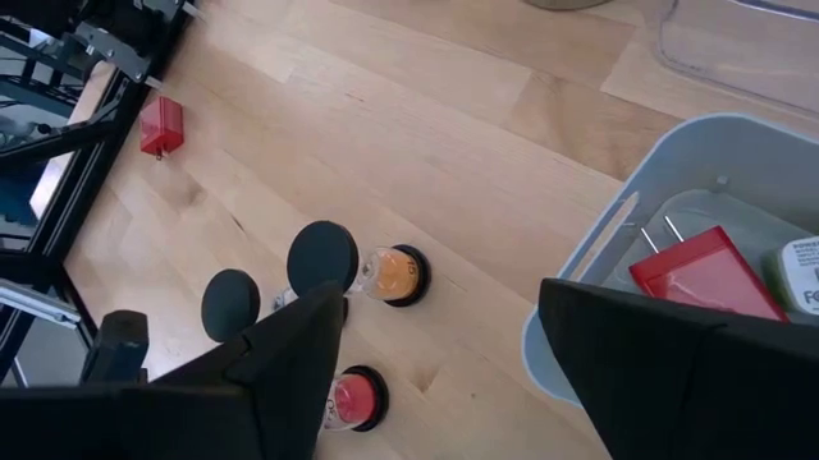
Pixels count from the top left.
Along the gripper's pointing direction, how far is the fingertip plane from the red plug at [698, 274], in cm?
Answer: around 8.3 centimeters
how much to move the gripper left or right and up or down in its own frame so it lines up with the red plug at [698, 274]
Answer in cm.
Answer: right: 12.9 centimeters / down: 3.4 centimeters
